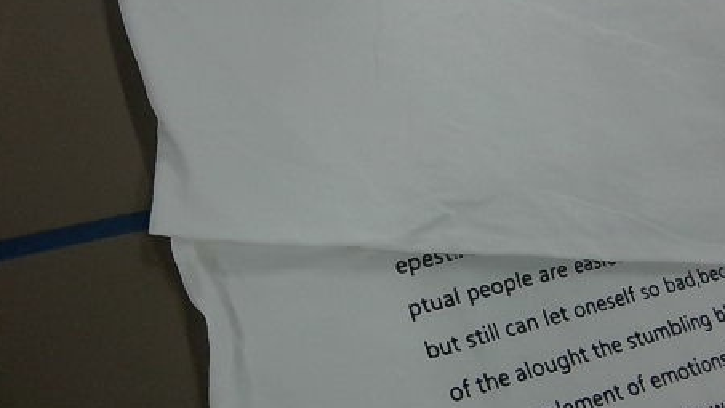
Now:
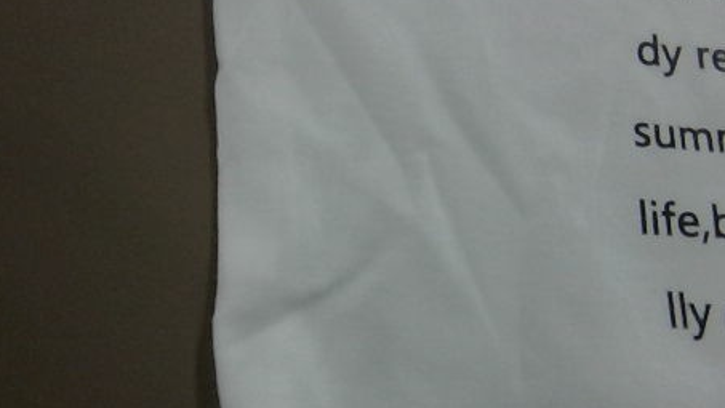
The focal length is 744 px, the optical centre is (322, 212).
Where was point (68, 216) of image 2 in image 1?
out of view
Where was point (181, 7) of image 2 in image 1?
out of view
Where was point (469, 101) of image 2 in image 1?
out of view
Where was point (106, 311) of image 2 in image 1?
out of view
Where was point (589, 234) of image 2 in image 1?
out of view
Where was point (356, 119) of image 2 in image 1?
out of view
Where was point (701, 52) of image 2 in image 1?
out of view
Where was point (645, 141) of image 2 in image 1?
out of view
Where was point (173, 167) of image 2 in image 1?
out of view
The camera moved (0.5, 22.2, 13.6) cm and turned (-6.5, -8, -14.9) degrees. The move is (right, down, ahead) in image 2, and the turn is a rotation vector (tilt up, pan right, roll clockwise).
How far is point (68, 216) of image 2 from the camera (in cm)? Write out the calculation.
In image 1: out of view, so can't triangulate
Estimated depth ~ 16.0 cm
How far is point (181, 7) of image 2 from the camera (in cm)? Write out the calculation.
In image 1: out of view, so can't triangulate
Estimated depth ~ 17.5 cm
